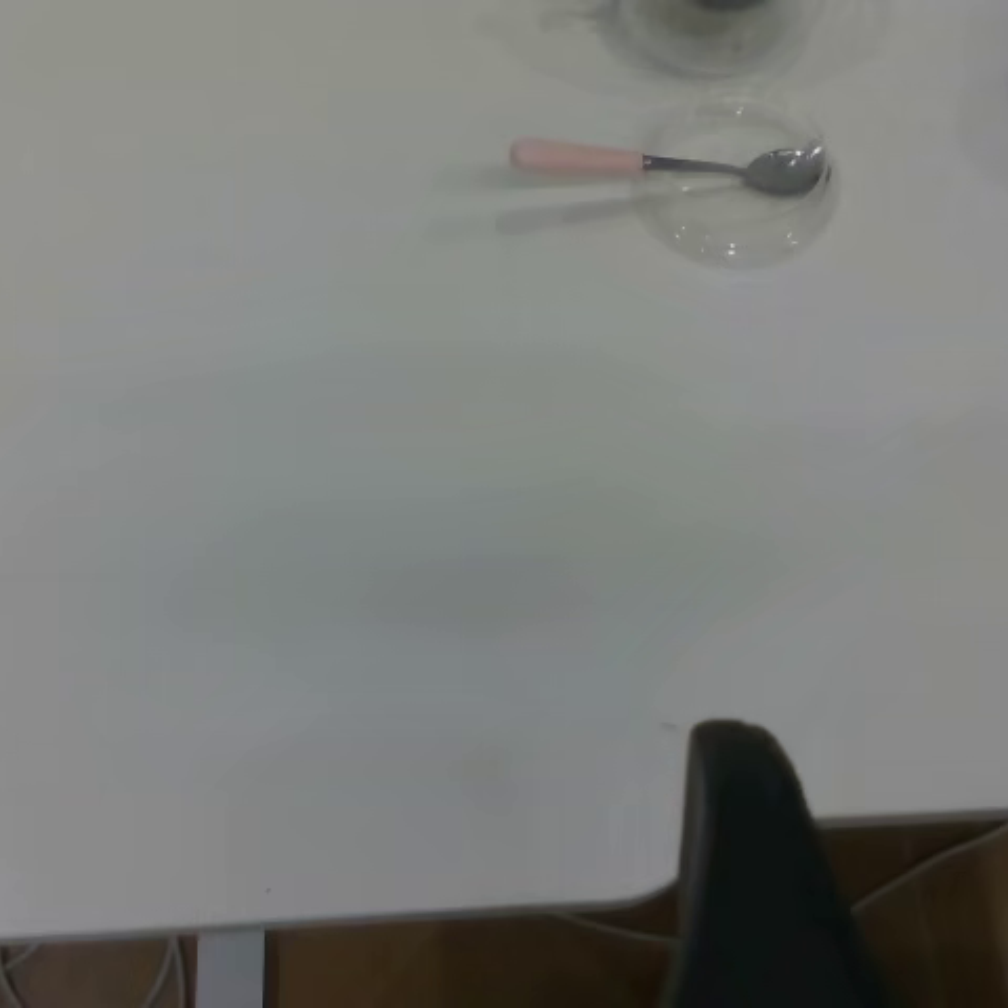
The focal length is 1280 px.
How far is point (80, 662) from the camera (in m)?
0.481
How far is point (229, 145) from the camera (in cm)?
58.3
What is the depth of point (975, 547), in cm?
50.0
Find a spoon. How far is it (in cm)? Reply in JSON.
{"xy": [782, 173], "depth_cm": 57.5}
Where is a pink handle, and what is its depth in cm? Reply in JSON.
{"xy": [534, 156], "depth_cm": 54.8}
